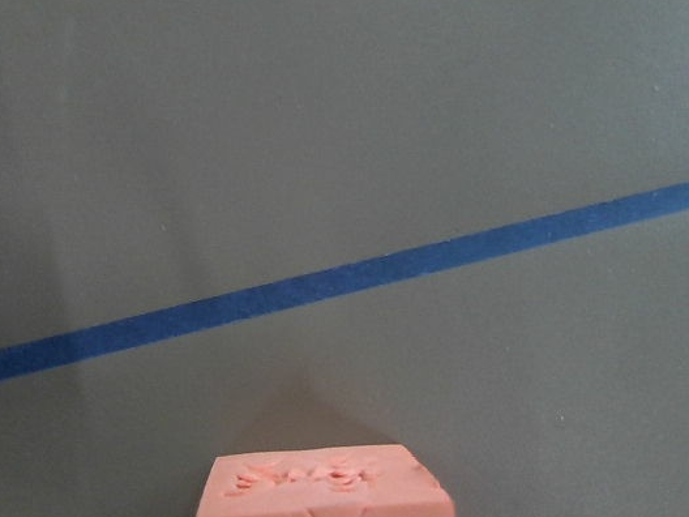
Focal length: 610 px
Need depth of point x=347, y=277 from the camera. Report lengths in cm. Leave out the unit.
20.4
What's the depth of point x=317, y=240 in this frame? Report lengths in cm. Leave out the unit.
20.3
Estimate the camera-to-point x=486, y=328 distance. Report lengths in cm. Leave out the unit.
20.8
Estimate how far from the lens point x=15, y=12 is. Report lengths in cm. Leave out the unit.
19.6
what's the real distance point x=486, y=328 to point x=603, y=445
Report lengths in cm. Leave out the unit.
5.9
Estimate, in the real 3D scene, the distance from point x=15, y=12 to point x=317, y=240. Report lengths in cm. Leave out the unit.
12.2
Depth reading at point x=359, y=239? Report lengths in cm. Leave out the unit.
20.5
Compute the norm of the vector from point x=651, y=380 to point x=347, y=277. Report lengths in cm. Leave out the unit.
11.5
